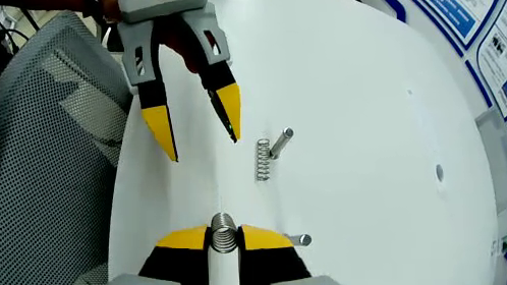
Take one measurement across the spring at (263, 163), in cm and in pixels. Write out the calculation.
Real span ≈ 5.3 cm
Edge pixels: (263, 138), (263, 180)
Apparent span = 180 - 138 = 42 px
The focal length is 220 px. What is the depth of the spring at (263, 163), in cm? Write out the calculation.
Distance from the camera = focal length × real span / apparent span = 220 × 5.3 / 42 = 27.8 cm
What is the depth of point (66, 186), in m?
0.188
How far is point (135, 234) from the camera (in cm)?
20.2
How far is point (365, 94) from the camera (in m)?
0.348
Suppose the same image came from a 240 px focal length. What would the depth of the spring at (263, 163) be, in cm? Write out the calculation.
Distance from the camera = focal length × real span / apparent span = 240 × 5.3 / 42 = 30.3 cm
